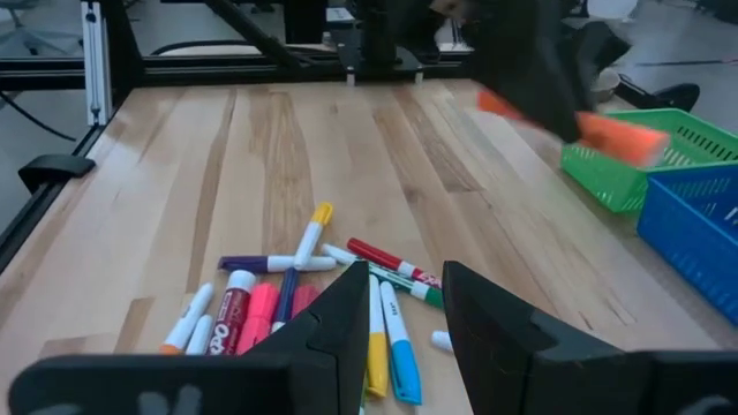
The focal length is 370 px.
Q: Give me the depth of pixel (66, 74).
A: 501 mm.
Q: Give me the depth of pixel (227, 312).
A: 237 mm.
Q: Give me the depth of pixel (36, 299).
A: 257 mm.
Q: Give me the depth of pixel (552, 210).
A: 359 mm.
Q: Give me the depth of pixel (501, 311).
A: 73 mm.
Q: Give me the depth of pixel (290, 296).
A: 255 mm.
